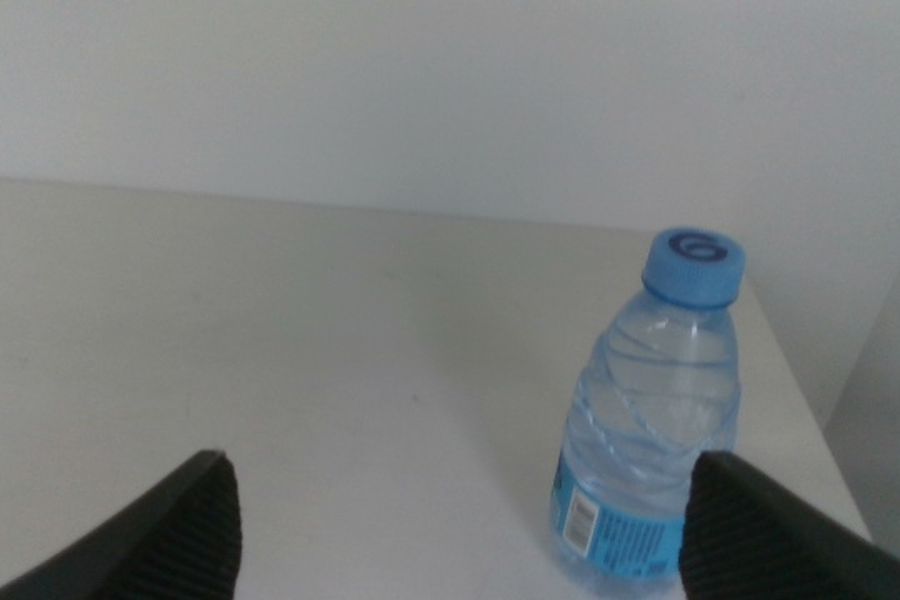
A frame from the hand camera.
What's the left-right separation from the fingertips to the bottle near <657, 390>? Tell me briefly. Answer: 3.0 inches right, approximately.
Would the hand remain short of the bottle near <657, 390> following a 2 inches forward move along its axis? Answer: yes
